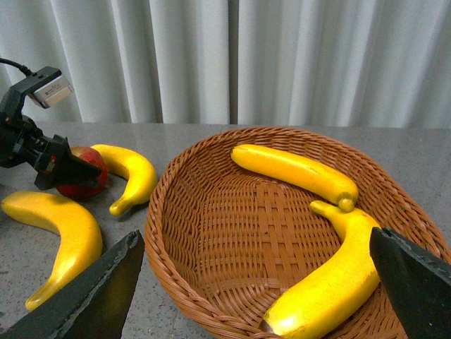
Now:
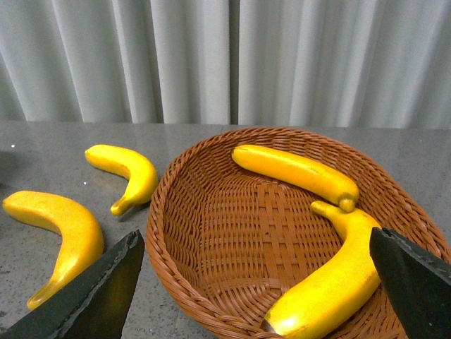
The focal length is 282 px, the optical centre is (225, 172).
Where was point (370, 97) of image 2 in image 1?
[369, 97]
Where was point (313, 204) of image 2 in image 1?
[312, 204]
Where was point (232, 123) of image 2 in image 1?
[231, 122]
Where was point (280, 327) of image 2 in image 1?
[279, 327]
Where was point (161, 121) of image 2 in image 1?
[160, 121]
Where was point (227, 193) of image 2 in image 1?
[226, 192]
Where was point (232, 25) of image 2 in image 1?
[232, 24]
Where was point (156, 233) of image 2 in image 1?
[154, 233]
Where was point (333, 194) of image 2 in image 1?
[332, 194]
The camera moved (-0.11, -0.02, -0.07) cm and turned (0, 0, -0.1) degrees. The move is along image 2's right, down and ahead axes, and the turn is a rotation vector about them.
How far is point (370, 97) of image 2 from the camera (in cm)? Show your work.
Same point in image 1: (369, 97)
Lens distortion: small
Corrected for the turn = (369, 97) rotated by (0, 0, 0.1) degrees = (369, 97)
Parallax in x = 369 - 370 = -1 px, too small to triangulate
Depth ≈ 62.4 cm
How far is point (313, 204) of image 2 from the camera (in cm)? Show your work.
Same point in image 1: (312, 204)
Lens distortion: small
Corrected for the turn = (312, 204) rotated by (0, 0, 0.1) degrees = (312, 204)
Parallax in x = 312 - 313 = -1 px, too small to triangulate
Depth ≈ 34.0 cm
